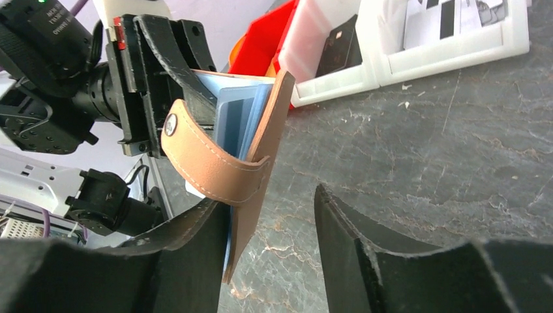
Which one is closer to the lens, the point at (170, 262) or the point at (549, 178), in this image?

point at (170, 262)

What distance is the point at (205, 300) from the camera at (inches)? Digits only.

3.6

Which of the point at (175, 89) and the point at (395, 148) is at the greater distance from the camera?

point at (395, 148)

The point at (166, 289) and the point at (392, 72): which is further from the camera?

point at (392, 72)

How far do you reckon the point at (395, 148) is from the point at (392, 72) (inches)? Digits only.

3.1

